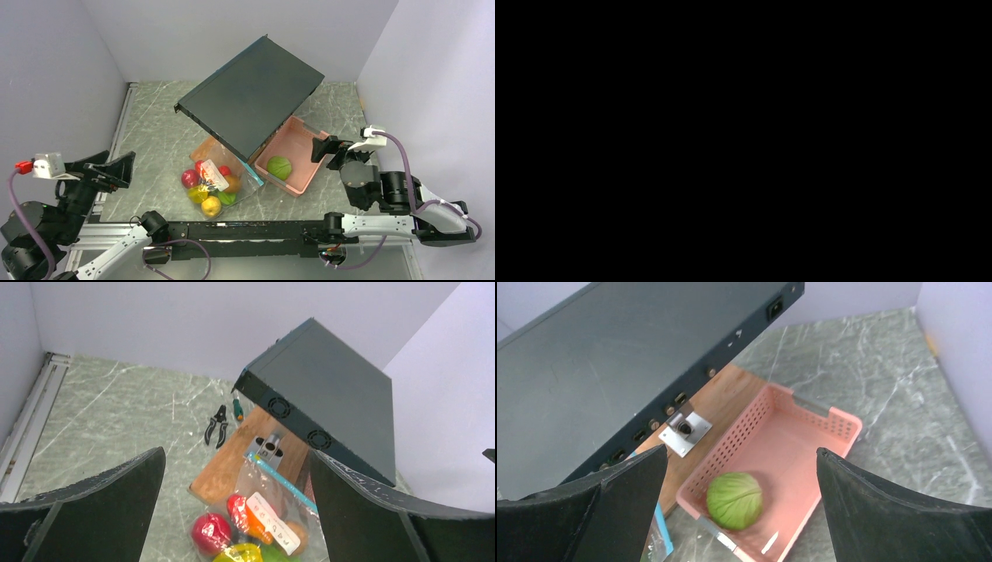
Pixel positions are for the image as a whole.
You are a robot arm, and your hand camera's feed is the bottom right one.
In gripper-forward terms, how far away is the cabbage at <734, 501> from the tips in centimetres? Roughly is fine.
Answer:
Still 8 cm.
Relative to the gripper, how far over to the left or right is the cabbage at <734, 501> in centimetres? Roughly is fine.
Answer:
2 cm left, roughly.
